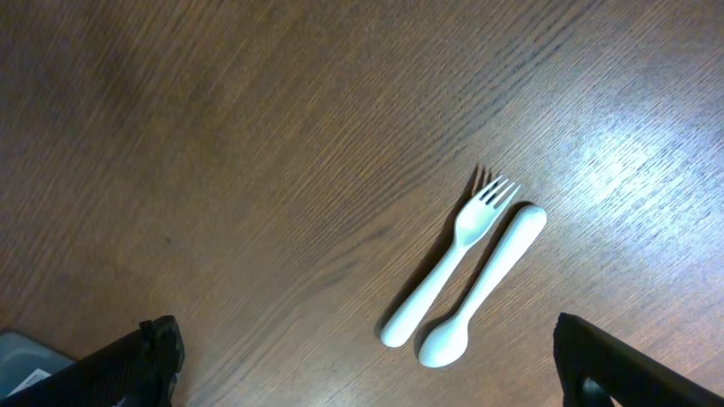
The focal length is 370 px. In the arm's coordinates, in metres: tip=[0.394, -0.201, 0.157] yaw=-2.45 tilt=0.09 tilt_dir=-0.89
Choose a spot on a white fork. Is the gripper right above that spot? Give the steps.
White fork: pixel (476, 218)
Going straight down, the gripper lands at: (360, 174)
Error right in the image ≈ 0.082 m
Error up in the image ≈ -0.030 m
Image right, in the arm's axes = (cos(yaw), sin(yaw)) = (cos(-2.45), sin(-2.45)) = (-0.770, -0.638)
Image up, in the arm's axes = (-sin(yaw), cos(yaw)) = (0.638, -0.770)
Move = error right × image right + error up × image up = 0.082 × (-0.770, -0.638) + (-0.030) × (0.638, -0.770) = (-0.082, -0.029) m
Goal = tip + move = (0.394, -0.201) + (-0.082, -0.029) = (0.312, -0.230) m
Distance to move = √((-0.082)² + (-0.029)²) = 0.087 m
Lined up (within 0.02 m)? 0.087 ≥ 0.02, so no
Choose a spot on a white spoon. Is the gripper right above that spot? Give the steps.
White spoon: pixel (446, 340)
Going straight down, the gripper lands at: (360, 174)
Error right in the image ≈ 0.069 m
Error up in the image ≈ -0.135 m
Image right, in the arm's axes = (cos(yaw), sin(yaw)) = (cos(-2.45), sin(-2.45)) = (-0.770, -0.638)
Image up, in the arm's axes = (-sin(yaw), cos(yaw)) = (0.638, -0.770)
Move = error right × image right + error up × image up = 0.069 × (-0.770, -0.638) + (-0.135) × (0.638, -0.770) = (-0.139, 0.060) m
Goal = tip + move = (0.394, -0.201) + (-0.139, 0.060) = (0.255, -0.141) m
Distance to move = √((-0.139)² + 0.060²) = 0.151 m
Lined up (within 0.02 m)? 0.151 ≥ 0.02, so no
